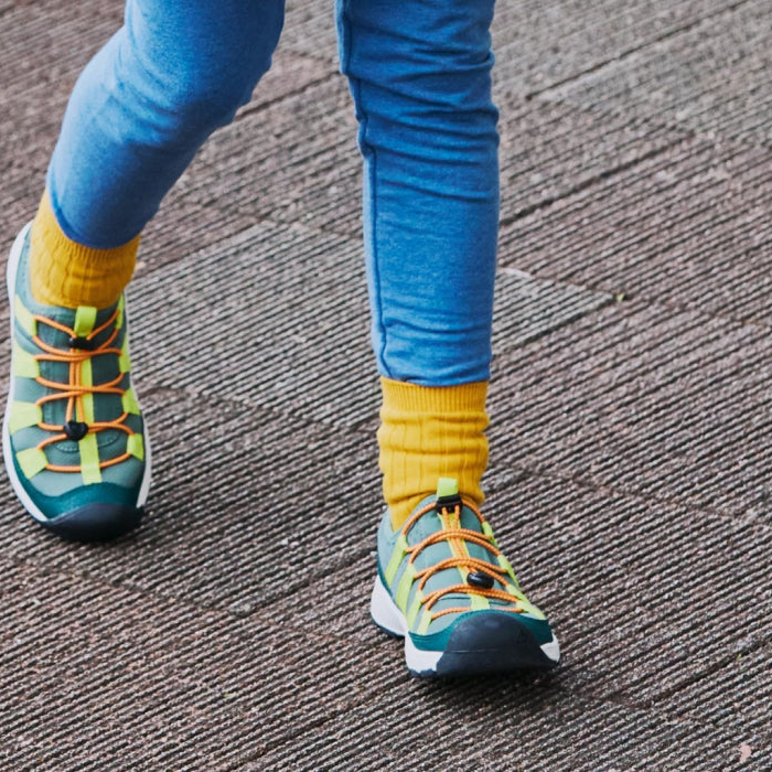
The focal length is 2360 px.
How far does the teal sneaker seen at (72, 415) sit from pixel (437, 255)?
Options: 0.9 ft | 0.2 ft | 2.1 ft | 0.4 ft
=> 0.9 ft
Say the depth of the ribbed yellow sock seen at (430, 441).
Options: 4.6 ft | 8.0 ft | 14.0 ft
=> 4.6 ft
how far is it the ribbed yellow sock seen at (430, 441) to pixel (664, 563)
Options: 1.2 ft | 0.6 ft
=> 0.6 ft
